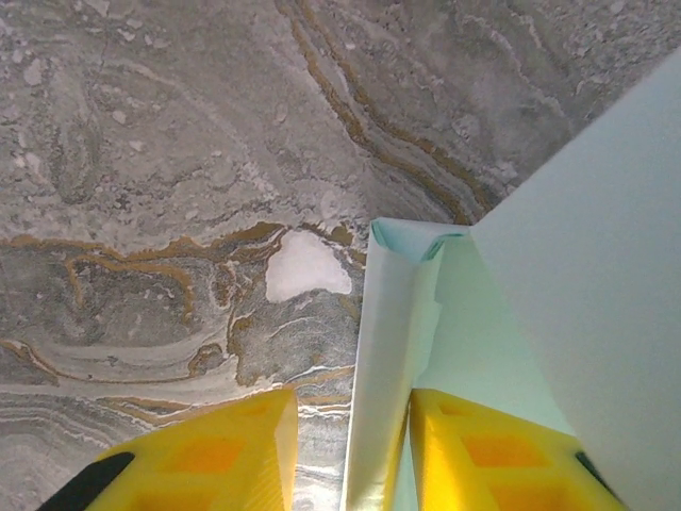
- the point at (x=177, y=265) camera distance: 3.9 in
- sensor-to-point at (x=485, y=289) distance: 4.1 in
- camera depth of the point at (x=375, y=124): 4.0 in
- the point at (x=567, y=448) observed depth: 2.5 in
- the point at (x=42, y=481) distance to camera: 4.1 in
